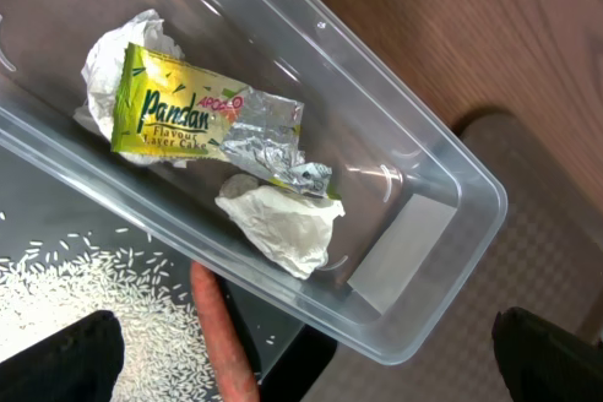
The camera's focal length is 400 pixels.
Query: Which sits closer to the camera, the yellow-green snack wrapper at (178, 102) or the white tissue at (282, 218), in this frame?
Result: yellow-green snack wrapper
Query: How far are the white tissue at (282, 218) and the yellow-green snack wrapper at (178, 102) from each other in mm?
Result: 97
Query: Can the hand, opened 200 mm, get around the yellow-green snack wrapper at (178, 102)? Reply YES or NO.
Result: YES.
